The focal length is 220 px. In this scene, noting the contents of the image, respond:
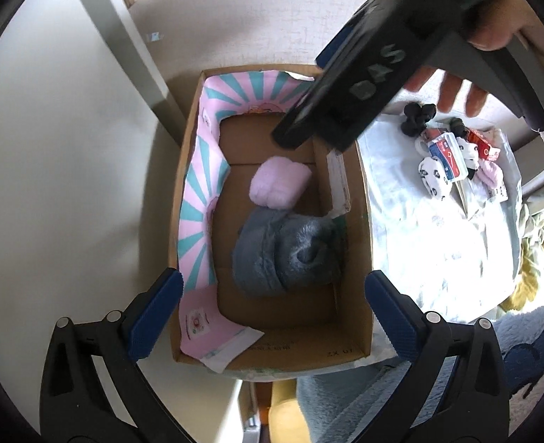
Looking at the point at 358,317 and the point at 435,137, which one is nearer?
the point at 358,317

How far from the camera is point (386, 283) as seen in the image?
8.9 cm

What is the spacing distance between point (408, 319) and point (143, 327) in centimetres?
10.4

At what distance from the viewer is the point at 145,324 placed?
0.069 meters

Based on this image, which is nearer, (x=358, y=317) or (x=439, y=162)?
(x=358, y=317)

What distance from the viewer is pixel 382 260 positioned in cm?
26.2

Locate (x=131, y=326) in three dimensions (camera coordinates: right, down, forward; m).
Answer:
(-0.053, 0.039, 0.062)

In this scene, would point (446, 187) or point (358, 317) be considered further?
point (446, 187)

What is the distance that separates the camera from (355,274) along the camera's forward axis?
0.201 metres

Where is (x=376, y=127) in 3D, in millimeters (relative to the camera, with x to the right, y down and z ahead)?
(167, -150, 294)

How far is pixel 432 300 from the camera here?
0.241 meters

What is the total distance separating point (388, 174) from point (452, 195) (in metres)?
0.137

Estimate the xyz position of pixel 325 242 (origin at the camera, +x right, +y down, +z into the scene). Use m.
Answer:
(0.056, 0.022, 0.222)

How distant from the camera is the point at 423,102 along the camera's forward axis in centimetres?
24.7

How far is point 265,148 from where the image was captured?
0.939 feet

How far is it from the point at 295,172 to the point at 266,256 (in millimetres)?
100

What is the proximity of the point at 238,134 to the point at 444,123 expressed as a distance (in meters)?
0.369

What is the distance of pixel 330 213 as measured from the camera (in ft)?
0.824

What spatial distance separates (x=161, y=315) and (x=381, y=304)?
10.2 cm

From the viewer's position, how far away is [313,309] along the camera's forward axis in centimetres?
25.3

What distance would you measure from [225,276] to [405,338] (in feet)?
0.757
